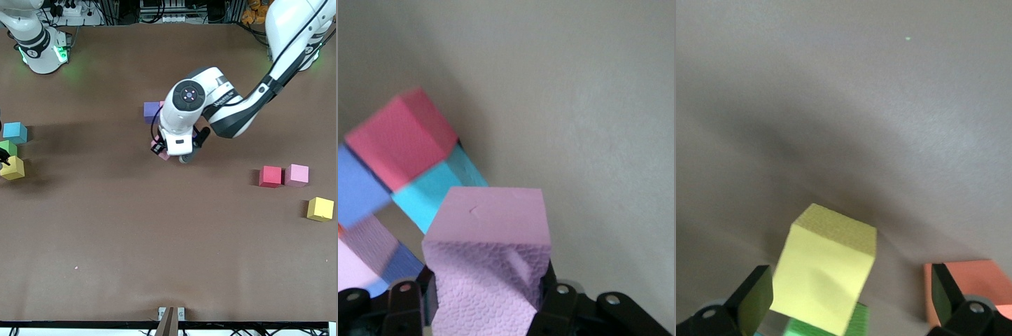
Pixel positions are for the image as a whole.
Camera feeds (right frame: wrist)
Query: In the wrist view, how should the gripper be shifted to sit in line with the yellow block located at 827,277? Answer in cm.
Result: 1.5 cm to the left / 0.7 cm down
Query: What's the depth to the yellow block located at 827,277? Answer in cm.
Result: 16.6 cm
